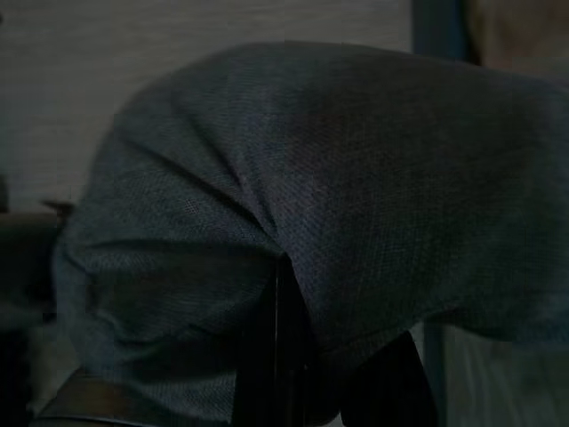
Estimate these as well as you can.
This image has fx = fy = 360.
Operator: The spot at pixel [149, 162] vs the spot at pixel [470, 237]: is the first one farther from the camera? Yes or no?
Robot: Yes
Operator: The spot at pixel [154, 274] vs the spot at pixel [381, 70]: is the first one farther from the camera? Yes or no?
Robot: Yes
Operator: The spot at pixel [244, 251] vs the spot at pixel [364, 214]: is the first one farther from the camera? Yes or no?
Robot: Yes
